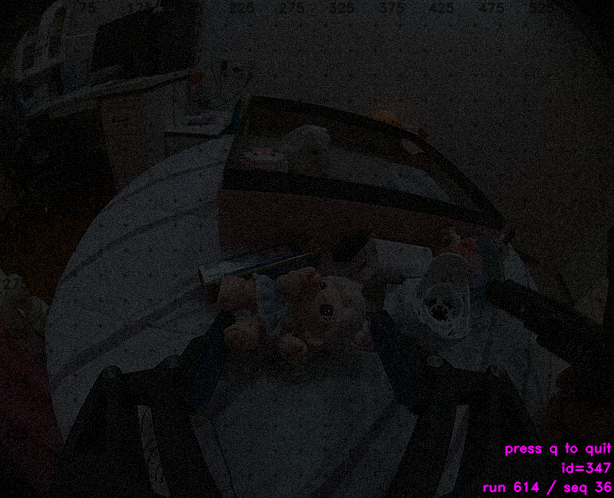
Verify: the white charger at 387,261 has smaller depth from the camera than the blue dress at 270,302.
no
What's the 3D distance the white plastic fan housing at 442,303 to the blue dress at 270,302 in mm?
96
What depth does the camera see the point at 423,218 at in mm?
165
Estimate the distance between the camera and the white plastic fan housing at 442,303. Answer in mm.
117
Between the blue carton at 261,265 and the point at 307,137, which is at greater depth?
point at 307,137
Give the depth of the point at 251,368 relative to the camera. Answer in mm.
106
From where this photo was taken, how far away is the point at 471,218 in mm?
176
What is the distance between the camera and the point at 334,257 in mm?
170
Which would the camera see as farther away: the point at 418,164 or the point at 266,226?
point at 418,164
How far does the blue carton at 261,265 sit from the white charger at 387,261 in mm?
74
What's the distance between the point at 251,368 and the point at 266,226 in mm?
89
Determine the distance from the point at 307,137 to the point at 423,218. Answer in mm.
126
